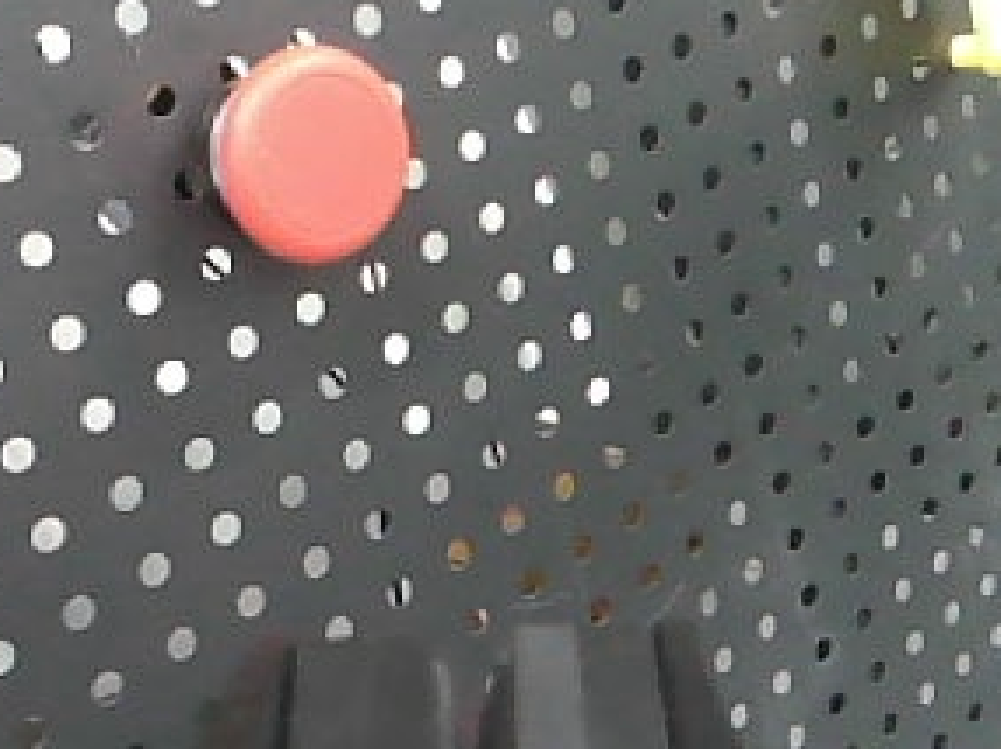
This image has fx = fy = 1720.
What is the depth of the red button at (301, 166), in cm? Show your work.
Real size ≈ 3.8 cm
Endpoints: (241, 227), (387, 81)
Size in pixels = sqrt((387 - 241)^2 + (227 - 81)^2) = 206 px
Depth = focal length * real size / size in pixels = 1720 * 3.8 / 206 = 31.7 cm
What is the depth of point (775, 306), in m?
0.420
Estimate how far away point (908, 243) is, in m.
0.447
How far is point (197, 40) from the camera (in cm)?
32.0
